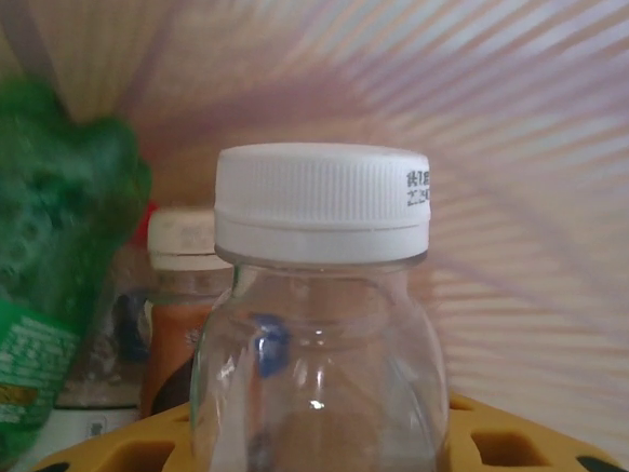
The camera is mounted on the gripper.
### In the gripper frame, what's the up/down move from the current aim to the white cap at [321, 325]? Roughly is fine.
up 3 centimeters

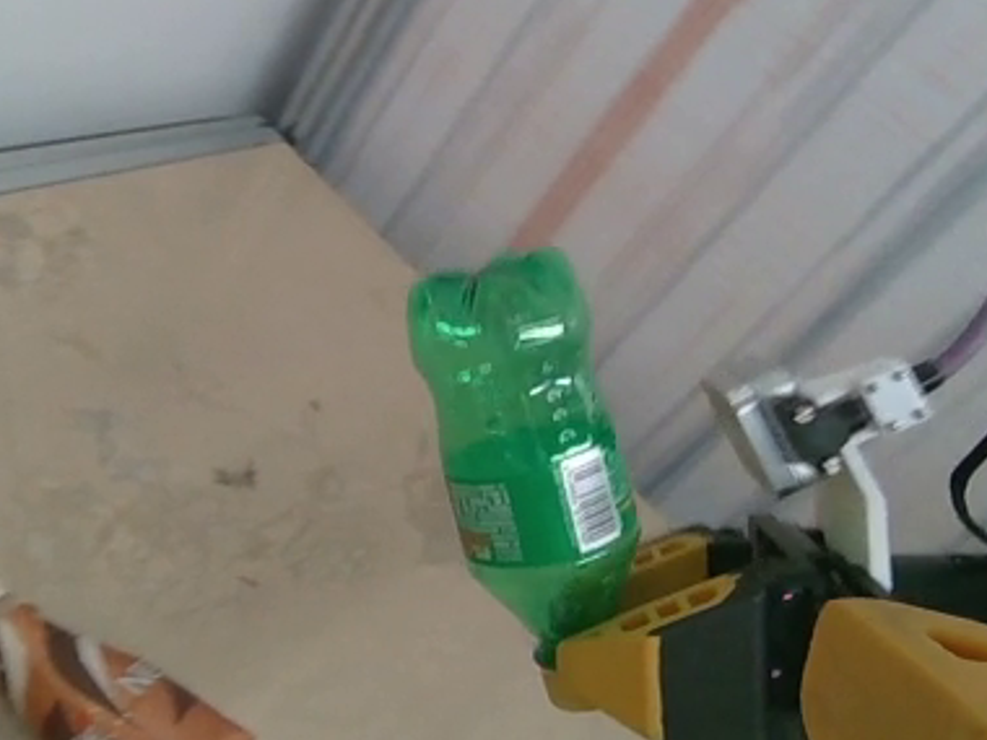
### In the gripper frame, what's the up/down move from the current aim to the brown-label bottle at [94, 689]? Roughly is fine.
down 28 centimeters

